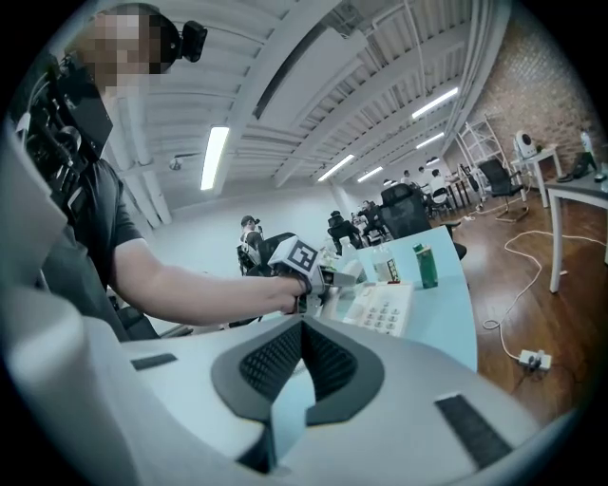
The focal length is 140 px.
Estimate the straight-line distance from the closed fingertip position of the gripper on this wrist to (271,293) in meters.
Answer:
0.155

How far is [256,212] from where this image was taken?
325.9 centimetres

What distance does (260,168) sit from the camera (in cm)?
313.0

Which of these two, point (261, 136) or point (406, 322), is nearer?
point (406, 322)

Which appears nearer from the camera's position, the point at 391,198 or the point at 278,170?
the point at 391,198

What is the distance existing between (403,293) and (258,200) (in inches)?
139.68

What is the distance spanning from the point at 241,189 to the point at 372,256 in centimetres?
352.6

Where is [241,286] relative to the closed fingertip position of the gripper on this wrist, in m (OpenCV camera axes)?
(-0.102, 0.023, 0.126)

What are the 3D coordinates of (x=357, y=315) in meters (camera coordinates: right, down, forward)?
(0.134, 0.185, 0.328)

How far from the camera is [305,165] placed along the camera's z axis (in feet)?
12.077

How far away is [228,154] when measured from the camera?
1.826 metres

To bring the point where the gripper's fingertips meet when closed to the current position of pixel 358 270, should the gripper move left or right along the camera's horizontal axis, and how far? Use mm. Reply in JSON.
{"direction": "right", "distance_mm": 147}

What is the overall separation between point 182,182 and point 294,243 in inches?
128.83

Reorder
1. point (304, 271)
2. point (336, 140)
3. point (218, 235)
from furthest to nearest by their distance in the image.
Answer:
1. point (336, 140)
2. point (218, 235)
3. point (304, 271)

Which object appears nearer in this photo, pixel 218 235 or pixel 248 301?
pixel 248 301

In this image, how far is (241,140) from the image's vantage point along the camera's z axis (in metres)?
2.055

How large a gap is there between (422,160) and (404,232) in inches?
193.85

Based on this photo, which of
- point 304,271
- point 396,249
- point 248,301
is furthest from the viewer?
point 396,249

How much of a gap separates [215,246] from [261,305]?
2.962 metres

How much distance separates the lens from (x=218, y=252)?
104.08 inches

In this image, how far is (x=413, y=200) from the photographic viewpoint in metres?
1.169

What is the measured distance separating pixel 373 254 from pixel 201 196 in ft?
11.306

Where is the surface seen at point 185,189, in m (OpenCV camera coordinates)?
(-2.522, -1.134, 2.427)

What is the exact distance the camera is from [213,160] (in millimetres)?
1481

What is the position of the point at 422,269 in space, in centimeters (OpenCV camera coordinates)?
(32.6, 7.3, 33.0)

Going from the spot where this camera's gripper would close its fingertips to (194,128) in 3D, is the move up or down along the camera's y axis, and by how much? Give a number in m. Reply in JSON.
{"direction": "up", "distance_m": 1.643}

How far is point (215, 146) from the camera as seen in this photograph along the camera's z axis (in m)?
1.288
